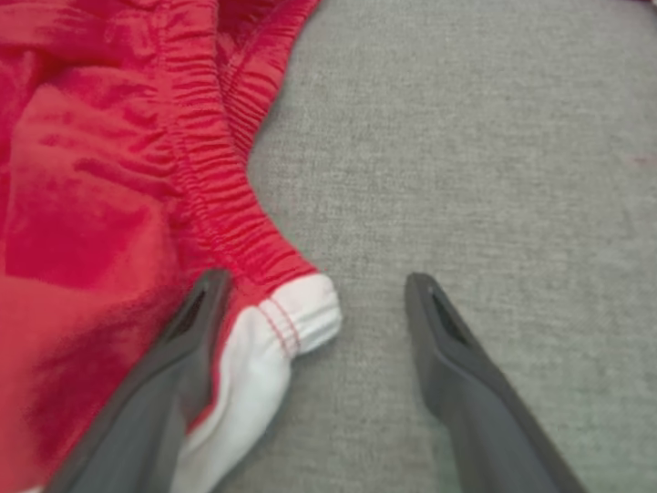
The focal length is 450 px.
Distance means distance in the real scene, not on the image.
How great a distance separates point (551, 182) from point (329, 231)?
2.45 inches

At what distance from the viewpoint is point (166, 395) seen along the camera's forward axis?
73mm

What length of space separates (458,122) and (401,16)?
0.07 meters

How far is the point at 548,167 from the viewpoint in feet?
0.41

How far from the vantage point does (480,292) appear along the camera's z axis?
0.345 feet

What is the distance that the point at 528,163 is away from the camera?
0.420 ft

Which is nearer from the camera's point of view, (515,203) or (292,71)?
(515,203)

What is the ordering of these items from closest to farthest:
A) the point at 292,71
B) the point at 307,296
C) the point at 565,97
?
the point at 307,296
the point at 565,97
the point at 292,71

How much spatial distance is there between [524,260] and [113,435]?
9.4 cm

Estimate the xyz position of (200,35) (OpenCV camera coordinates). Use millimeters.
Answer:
(-39, -64, 136)

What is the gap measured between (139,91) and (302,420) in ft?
0.33

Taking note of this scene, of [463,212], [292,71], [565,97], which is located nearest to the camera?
[463,212]

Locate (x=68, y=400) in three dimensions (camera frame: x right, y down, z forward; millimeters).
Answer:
(-49, 29, 82)

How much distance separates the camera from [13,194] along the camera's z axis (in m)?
0.11

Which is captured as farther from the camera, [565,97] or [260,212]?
[565,97]

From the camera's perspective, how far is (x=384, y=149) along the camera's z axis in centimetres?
13.6

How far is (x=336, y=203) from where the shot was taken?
0.408 feet

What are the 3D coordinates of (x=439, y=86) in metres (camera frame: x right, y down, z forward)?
(0.037, -0.054, 0.154)

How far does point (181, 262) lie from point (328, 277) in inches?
1.50

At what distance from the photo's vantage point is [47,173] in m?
0.11

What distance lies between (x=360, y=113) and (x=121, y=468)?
0.12 meters

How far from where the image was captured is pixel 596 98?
0.471 ft
